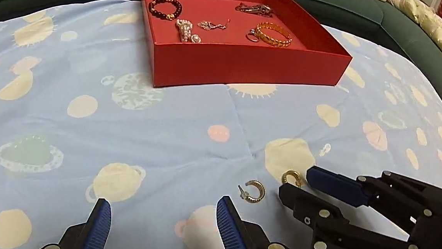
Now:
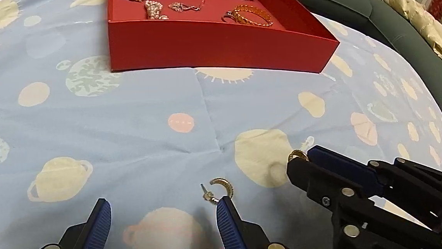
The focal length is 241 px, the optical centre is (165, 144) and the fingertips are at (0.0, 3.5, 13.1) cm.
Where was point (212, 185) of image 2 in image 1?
[247, 186]
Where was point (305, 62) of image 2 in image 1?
[322, 77]
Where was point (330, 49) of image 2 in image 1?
[344, 64]
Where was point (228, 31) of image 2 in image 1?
[256, 52]
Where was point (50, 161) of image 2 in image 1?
[105, 167]
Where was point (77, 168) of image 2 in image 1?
[131, 173]
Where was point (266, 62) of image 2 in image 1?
[288, 78]
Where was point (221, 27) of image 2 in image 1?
[250, 49]
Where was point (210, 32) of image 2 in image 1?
[242, 53]
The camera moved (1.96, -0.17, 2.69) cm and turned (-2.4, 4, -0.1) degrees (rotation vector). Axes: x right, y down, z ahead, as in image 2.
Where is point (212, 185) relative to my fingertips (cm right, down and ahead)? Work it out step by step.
Same point in image 1: (247, 186)
Lens distortion: too large to triangulate
Estimated depth: about 15.1 cm
Right of the camera: about 3.1 cm
Down from the camera: about 2.7 cm
From the fingertips = (right, down, depth) - fingertips = (3.1, 2.7, 15.1) - (0.0, 3.5, 13.1) = (3.1, -0.8, 2.0) cm
Between the fingers? no
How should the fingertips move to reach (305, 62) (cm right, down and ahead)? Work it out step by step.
Same point in image 1: (322, 77)
Lens distortion: too large to triangulate
Estimated depth: about 21.8 cm
Right of the camera: about 15.3 cm
Down from the camera: about -8.9 cm
From the fingertips = (right, down, depth) - fingertips = (15.3, -8.9, 21.8) - (0.0, 3.5, 13.1) = (15.3, -12.4, 8.7) cm
Between the fingers? no
